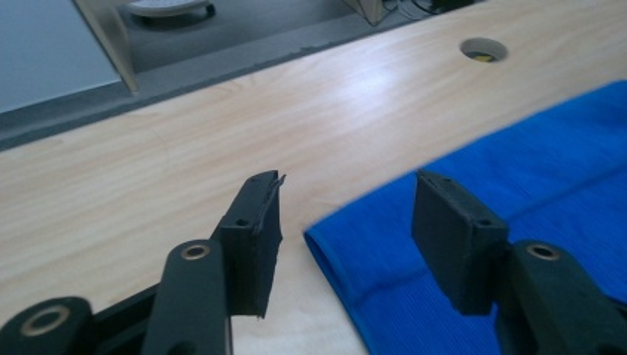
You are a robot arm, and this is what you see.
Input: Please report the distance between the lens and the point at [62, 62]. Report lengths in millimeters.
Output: 1102mm.
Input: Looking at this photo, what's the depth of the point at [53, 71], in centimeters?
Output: 111.0cm.
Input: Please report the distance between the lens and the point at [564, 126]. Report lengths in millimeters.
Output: 253mm.
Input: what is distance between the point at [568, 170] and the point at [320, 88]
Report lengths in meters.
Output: 0.215m.
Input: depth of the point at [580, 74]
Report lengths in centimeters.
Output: 30.9cm.
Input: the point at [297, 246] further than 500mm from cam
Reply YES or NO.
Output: NO.
